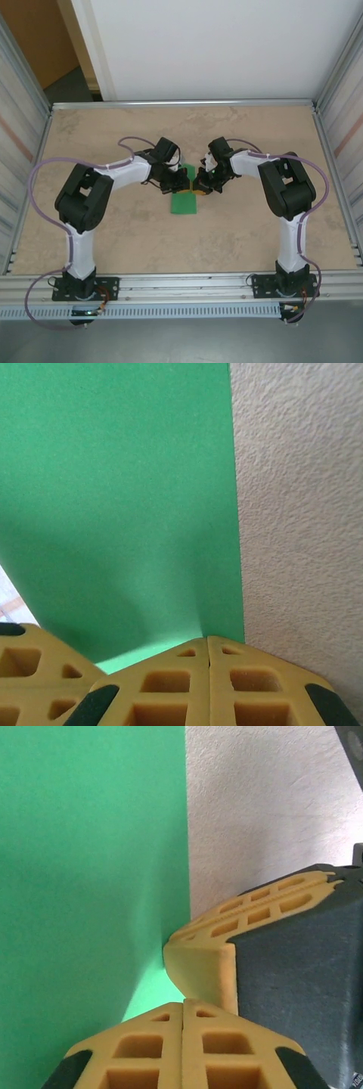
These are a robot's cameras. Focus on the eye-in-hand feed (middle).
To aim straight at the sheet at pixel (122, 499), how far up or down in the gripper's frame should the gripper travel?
4.9 centimetres up.
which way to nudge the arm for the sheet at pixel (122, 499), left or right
Left.
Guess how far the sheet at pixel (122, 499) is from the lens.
7.3 centimetres.
